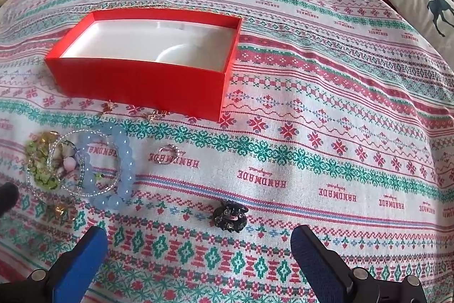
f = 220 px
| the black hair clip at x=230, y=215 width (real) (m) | 0.025 |
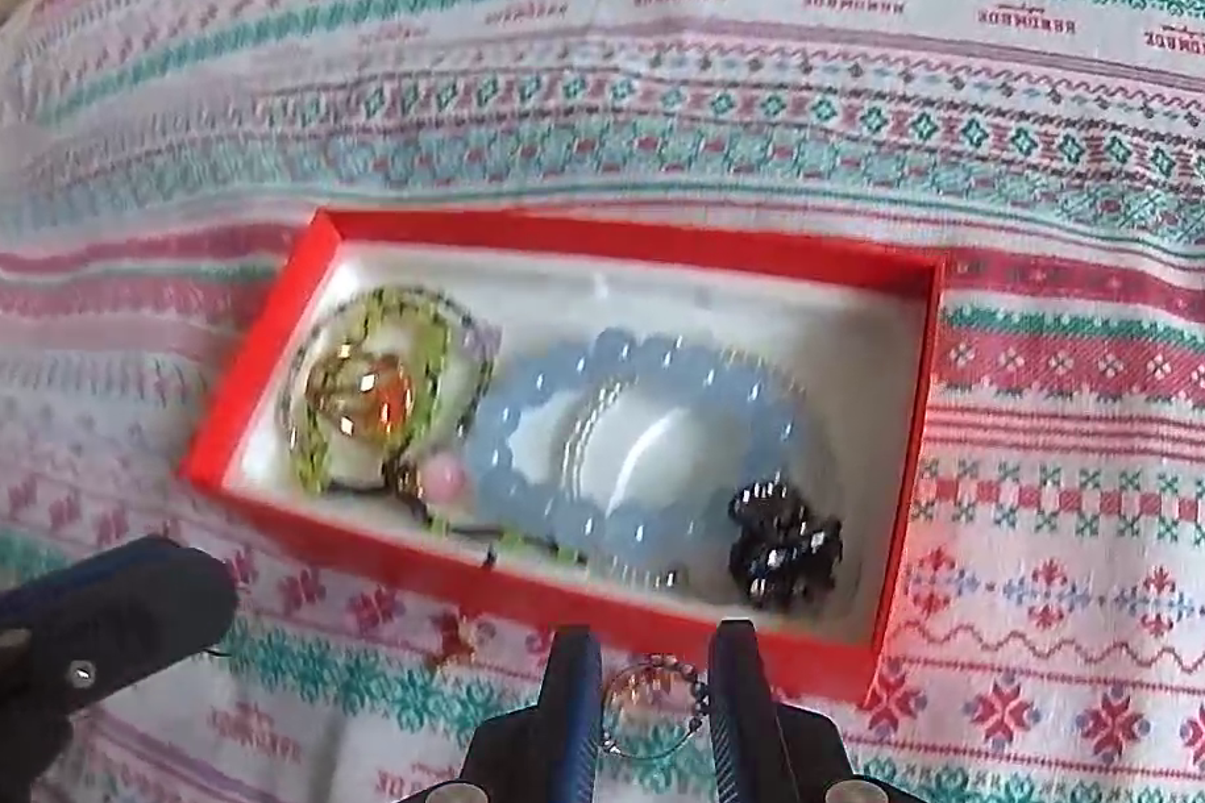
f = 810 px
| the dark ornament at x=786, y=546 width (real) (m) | 0.022 |
